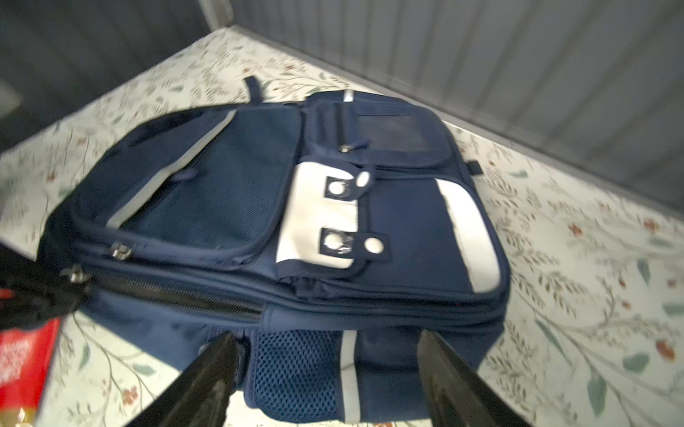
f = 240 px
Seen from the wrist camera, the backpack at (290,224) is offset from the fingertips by 4 centimeters left.
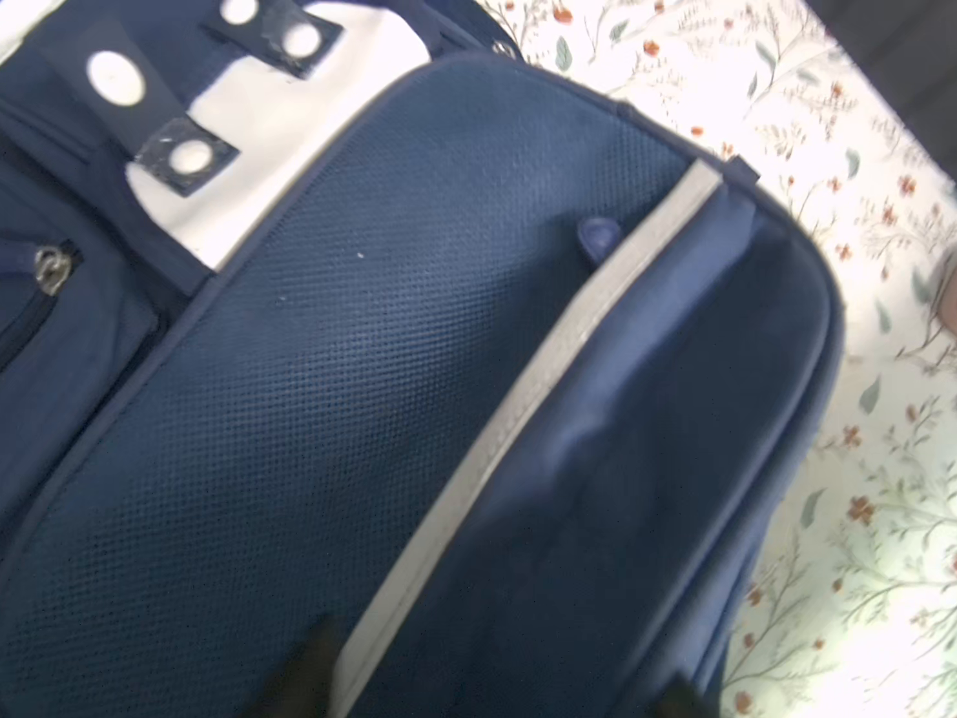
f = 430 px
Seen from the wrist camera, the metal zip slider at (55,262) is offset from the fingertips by 14 centimeters left.
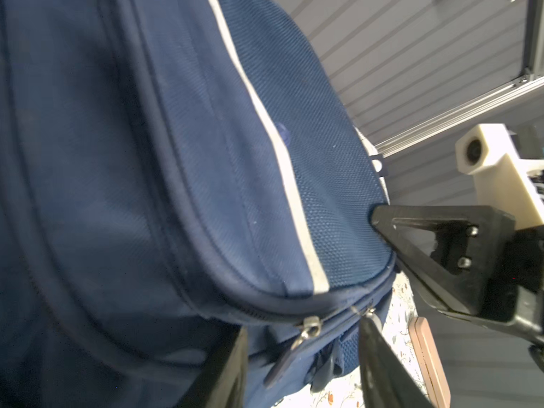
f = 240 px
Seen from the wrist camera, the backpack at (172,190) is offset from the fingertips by 4 centimeters left.
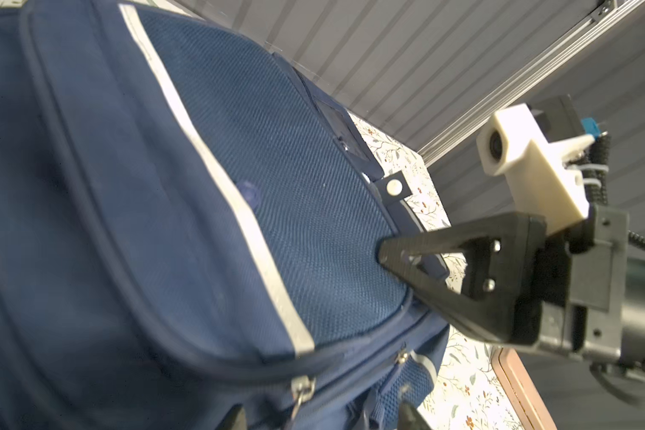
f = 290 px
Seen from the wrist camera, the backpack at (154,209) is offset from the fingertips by 7 centimeters left.
